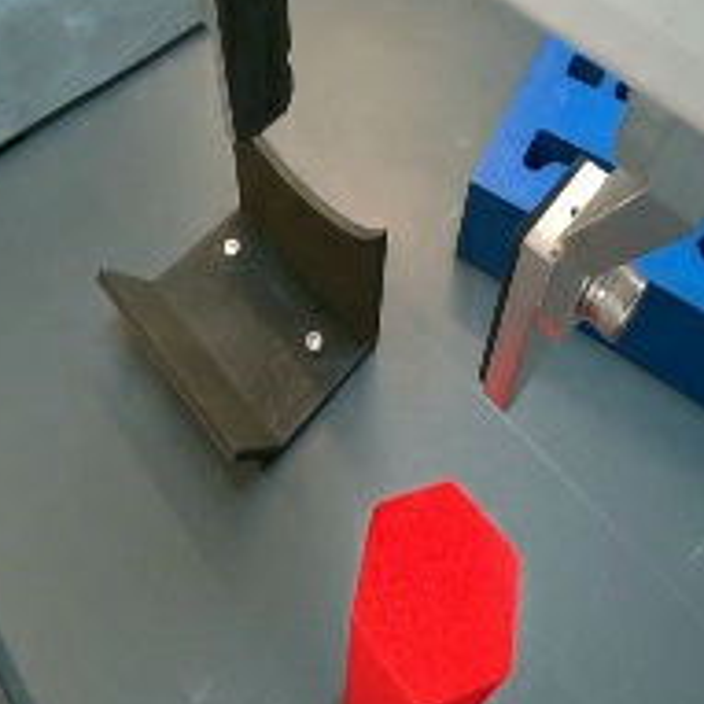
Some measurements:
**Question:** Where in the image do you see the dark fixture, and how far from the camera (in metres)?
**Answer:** (252, 326), 0.340 m

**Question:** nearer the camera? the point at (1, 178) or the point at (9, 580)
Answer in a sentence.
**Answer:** That would be the point at (9, 580).

